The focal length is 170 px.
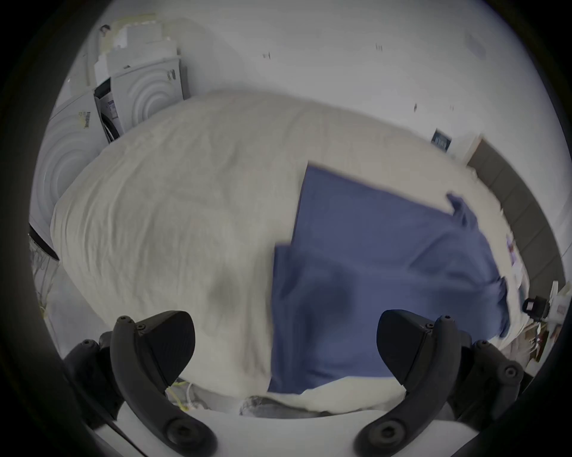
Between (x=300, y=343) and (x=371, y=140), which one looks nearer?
(x=300, y=343)

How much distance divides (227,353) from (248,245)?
13.5cm

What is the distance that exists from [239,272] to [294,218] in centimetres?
11.1

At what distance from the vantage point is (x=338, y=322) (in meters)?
0.171

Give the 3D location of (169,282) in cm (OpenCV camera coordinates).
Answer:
(-14.8, 6.7, 17.4)

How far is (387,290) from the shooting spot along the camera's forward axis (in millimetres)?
197

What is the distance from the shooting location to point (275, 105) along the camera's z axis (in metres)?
0.597

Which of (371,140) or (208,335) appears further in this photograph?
(371,140)

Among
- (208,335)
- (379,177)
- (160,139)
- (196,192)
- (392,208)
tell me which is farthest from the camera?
(160,139)

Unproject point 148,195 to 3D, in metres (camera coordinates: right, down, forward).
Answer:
(-0.260, -0.063, 0.246)

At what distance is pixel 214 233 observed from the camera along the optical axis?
0.221m

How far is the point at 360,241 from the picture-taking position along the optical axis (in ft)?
0.776

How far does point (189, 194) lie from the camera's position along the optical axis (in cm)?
25.6

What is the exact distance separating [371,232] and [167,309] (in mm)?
306

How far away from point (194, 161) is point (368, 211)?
361 mm

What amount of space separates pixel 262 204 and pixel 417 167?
52.9cm

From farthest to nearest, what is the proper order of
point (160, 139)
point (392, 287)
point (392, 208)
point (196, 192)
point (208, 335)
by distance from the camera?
point (160, 139) → point (392, 208) → point (196, 192) → point (392, 287) → point (208, 335)

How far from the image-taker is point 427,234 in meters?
0.261

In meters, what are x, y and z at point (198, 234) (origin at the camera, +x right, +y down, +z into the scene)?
(-0.123, 0.008, 0.217)

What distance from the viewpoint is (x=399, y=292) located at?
19.6 centimetres

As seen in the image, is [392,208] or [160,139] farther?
[160,139]

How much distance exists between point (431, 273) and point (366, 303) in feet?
0.509

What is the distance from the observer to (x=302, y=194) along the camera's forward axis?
27.8cm
